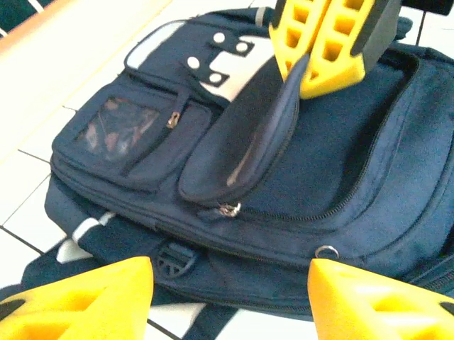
Scanning the photo bottom row first and moving up, which gets encountered earlier, the zip seen at [245, 212] or the dark strap seen at [213, 318]?
A) the zip
B) the dark strap

B

Reading the photo as a north-up map, which of the dark strap seen at [213, 318] or the zip seen at [245, 212] would you reach first when walking in from its northern edge?
A) the zip
B) the dark strap

A

